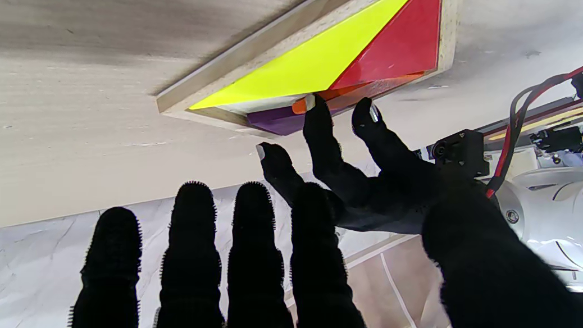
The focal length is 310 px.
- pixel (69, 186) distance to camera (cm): 28.8
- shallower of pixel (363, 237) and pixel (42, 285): pixel (42, 285)
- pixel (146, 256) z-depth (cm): 52.9
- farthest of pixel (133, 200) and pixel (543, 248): pixel (133, 200)
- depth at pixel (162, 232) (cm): 55.9
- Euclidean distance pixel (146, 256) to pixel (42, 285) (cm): 15.8
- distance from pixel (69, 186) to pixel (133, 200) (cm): 16.7
